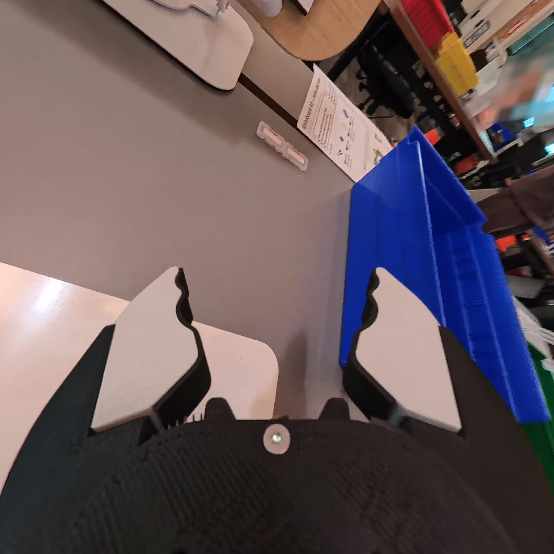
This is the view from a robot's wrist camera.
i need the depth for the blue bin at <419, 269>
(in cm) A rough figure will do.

approx. 18 cm

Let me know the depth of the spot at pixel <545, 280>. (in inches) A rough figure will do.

approx. 114 in

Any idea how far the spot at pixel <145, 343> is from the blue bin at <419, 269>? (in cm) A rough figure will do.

approx. 19 cm

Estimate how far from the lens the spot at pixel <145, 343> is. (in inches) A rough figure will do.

approx. 3 in

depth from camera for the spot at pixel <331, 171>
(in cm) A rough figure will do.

approx. 34 cm

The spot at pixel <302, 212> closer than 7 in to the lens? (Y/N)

N

